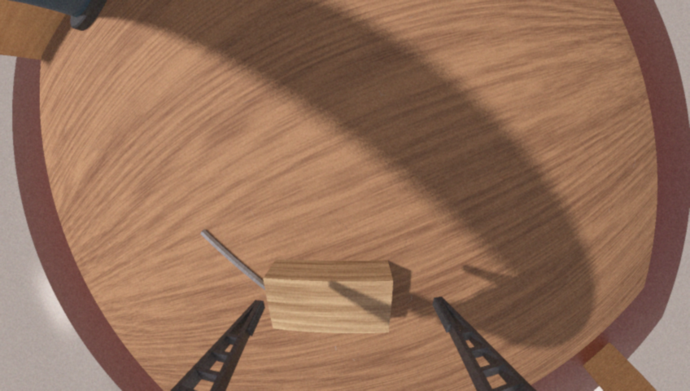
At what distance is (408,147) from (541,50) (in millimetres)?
158

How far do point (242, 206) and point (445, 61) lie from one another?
0.602 feet

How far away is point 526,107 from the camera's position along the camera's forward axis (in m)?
0.150

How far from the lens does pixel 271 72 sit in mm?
155

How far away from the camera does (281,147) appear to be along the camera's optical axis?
0.542 ft

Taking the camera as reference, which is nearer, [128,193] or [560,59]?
[560,59]

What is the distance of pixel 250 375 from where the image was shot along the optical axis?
0.215 meters

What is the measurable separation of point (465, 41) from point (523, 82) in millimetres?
58

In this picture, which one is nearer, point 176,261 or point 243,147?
point 243,147

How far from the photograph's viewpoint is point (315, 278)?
0.505 ft

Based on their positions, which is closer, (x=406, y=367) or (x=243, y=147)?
(x=243, y=147)

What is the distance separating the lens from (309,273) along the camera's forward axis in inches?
6.32

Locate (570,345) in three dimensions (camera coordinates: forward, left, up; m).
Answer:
(0.198, -0.323, -0.215)

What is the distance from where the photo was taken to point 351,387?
0.689ft

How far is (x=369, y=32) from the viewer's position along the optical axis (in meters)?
0.147

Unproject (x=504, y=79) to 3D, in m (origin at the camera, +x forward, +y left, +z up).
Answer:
(0.147, -0.123, 0.089)

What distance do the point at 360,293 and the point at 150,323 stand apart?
0.278m
